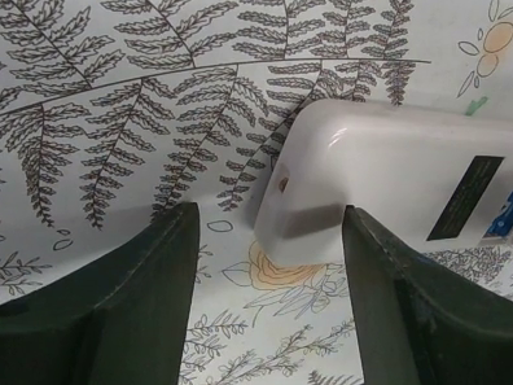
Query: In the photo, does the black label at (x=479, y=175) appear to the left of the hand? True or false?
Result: false
